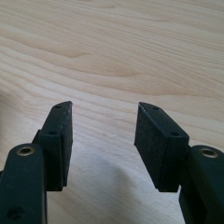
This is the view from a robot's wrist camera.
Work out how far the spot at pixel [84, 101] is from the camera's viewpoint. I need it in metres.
About 0.152 m.
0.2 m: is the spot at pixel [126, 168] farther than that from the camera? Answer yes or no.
no
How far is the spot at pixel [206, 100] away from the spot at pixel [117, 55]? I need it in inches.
That's roughly 3.3 in.
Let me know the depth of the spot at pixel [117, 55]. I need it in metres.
The camera is 0.189 m from the spot at pixel [117, 55].
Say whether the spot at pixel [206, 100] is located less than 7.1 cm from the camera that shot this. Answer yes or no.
no
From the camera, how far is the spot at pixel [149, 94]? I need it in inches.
6.5 in.
